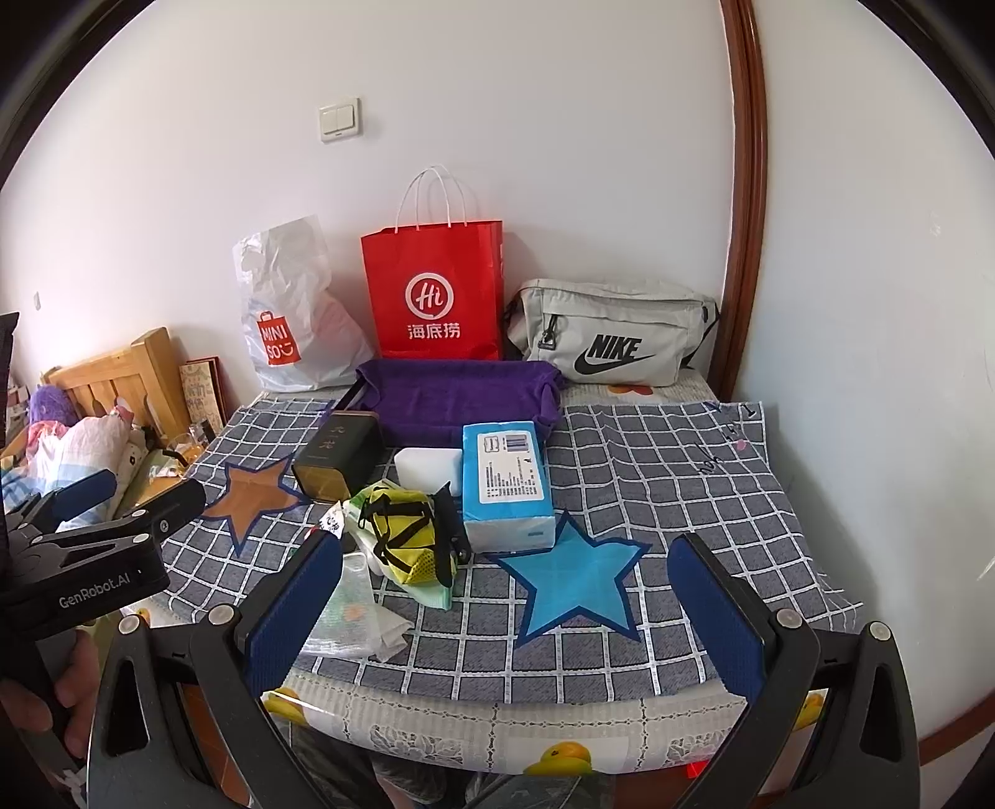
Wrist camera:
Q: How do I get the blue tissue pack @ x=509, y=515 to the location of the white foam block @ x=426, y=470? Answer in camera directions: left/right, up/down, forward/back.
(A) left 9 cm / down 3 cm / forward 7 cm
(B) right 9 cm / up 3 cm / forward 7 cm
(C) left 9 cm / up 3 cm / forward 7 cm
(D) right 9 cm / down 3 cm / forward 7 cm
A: (C)
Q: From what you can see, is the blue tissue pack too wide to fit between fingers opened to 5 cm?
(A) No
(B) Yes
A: (B)
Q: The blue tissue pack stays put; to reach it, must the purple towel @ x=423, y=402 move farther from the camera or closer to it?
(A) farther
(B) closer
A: (B)
